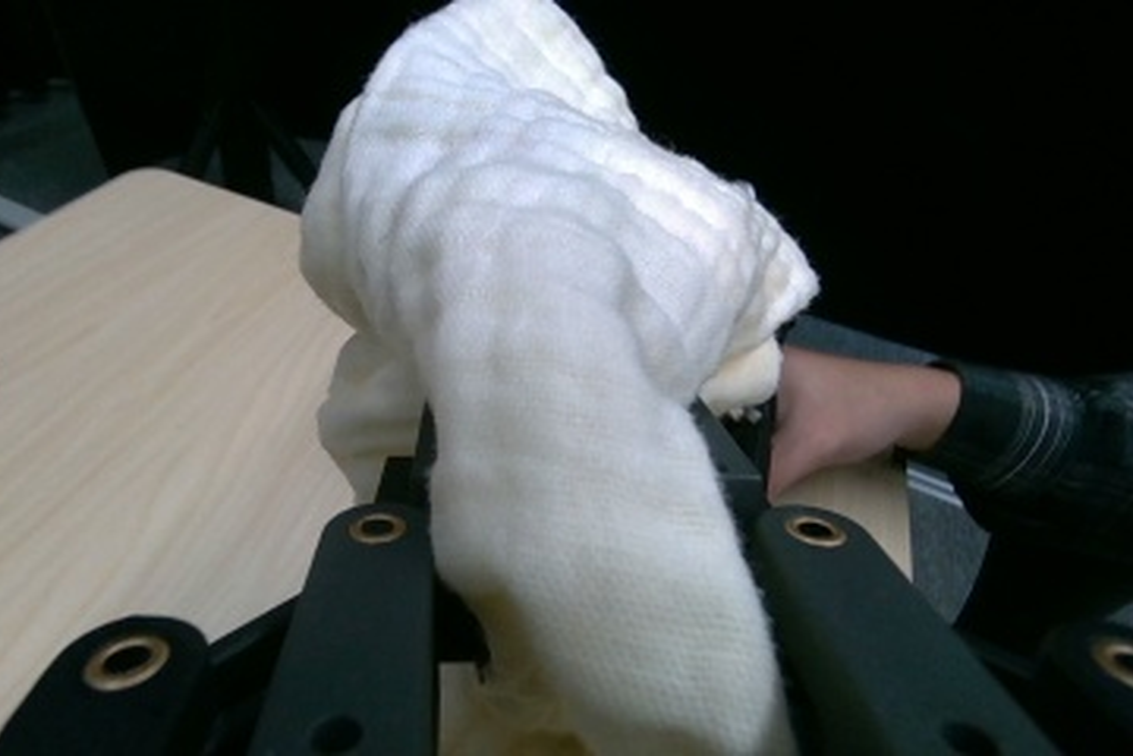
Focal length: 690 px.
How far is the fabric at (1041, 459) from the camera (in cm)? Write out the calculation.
True size ≈ 7.9 cm
Opposite edges: (1037, 529), (1046, 378)
Apparent size = sqrt((1046 - 1037)^2 + (529 - 378)^2) = 151 px
Distance from the camera = focal length * true size / apparent size = 690 * 7.9 / 151 = 36.1 cm
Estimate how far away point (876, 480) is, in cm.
40.0
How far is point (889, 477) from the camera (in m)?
0.40
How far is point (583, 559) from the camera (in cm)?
6.4
